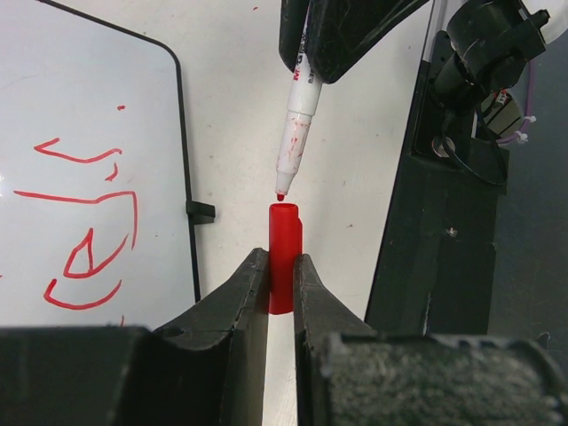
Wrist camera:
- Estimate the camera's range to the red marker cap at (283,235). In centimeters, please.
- 14.0 centimeters.
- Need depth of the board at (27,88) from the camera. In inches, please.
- 12.6 inches.
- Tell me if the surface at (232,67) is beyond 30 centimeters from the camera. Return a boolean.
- True
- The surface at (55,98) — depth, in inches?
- 13.0 inches.
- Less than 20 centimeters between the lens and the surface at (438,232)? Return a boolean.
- False
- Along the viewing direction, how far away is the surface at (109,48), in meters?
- 0.382 meters.
